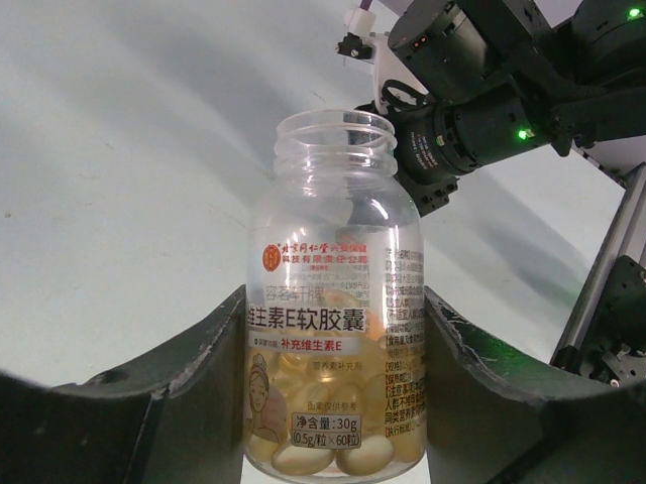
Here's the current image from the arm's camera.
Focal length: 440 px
### What's the depth to the surface at column 529, row 420, in mm? A rough figure will do. Tell me briefly.
Looks like 54 millimeters.

### I want to know how far the surface at column 201, row 62 is from the bottle at column 339, row 252. [mm] A rough figure will do. Tell me briefly.
Close to 484 millimeters.

### Depth of the surface at column 335, row 88 from the viewer, in mm? A rough figure will do. Tell me briefly.
The depth is 550 millimeters.

### Depth check: which is nearer the camera, the surface at column 114, row 187 or the bottle at column 339, row 252? Tell me briefly.
The bottle at column 339, row 252 is in front.

### What's the camera's distance to the surface at column 368, row 198, in mm? A rough figure will do. Tell me briefly.
Around 112 millimeters.

### What depth would a depth sensor at the camera report for the surface at column 43, row 237, in mm? A rough figure will do. Tell me briefly.
369 millimeters or so.

